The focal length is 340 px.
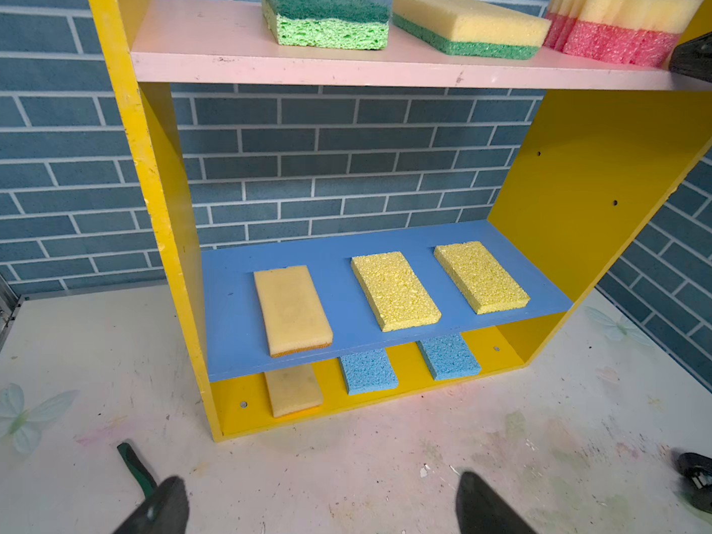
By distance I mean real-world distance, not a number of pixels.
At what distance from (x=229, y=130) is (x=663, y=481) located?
773 mm

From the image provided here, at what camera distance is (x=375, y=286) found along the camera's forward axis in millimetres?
444

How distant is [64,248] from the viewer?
529mm

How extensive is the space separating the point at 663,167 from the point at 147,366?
0.68m

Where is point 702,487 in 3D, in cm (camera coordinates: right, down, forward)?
(44.4, 26.6, 47.3)

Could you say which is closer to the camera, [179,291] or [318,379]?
[179,291]

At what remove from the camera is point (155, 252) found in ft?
1.94

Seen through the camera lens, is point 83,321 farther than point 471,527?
Yes

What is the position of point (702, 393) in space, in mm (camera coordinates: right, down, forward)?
(578, 201, 631)

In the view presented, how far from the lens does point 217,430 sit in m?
0.40

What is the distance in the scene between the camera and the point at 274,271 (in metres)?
0.43

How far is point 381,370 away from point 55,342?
51.4 centimetres

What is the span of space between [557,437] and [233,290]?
50.4 centimetres

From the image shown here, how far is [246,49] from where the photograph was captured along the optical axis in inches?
7.51

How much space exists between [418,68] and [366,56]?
3.3 cm

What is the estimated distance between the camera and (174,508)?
75 mm

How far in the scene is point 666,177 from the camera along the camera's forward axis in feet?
1.31

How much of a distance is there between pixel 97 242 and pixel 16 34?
0.923 ft

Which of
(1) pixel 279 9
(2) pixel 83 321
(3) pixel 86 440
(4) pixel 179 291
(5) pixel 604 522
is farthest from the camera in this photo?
(2) pixel 83 321

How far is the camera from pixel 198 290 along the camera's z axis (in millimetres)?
346

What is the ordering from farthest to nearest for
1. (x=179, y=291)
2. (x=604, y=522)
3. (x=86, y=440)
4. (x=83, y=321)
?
1. (x=83, y=321)
2. (x=604, y=522)
3. (x=86, y=440)
4. (x=179, y=291)

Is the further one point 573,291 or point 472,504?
point 573,291

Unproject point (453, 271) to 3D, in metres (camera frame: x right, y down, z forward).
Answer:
(0.133, 0.009, 0.500)
